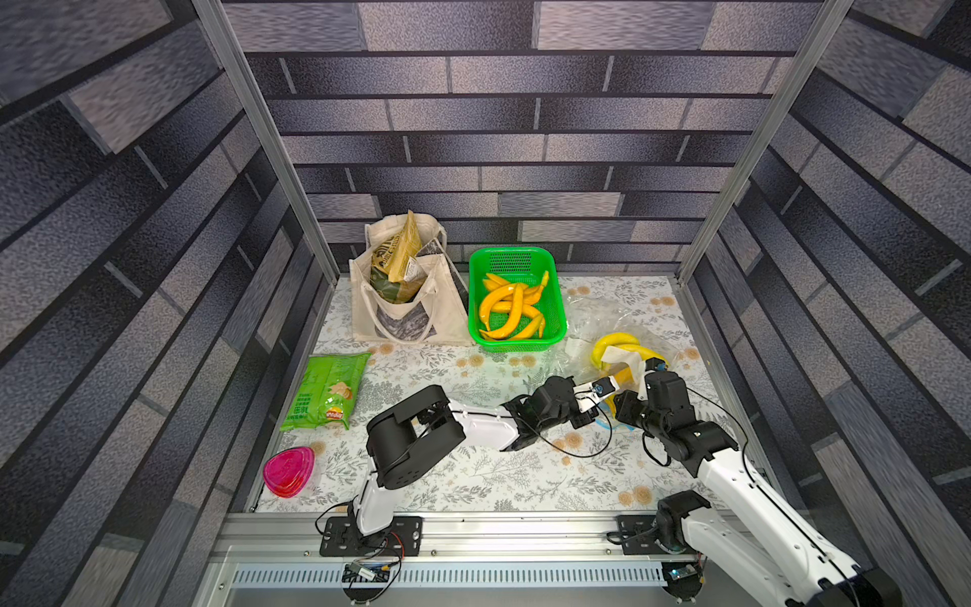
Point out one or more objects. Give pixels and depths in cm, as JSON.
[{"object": "green plastic basket", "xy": [522, 265], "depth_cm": 121.5}, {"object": "aluminium front rail", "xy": [570, 566], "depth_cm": 72.7}, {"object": "snack packets in tote", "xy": [391, 255], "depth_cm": 95.2}, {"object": "green chips bag", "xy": [328, 387], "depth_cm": 90.4}, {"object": "beige canvas tote bag", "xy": [436, 312], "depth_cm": 92.0}, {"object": "pink plastic container", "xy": [287, 471], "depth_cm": 74.0}]
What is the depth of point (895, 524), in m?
0.616
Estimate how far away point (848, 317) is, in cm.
68.9
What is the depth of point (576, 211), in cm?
109.8
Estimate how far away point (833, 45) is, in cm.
73.0
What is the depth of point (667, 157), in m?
0.965
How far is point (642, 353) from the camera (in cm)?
91.4
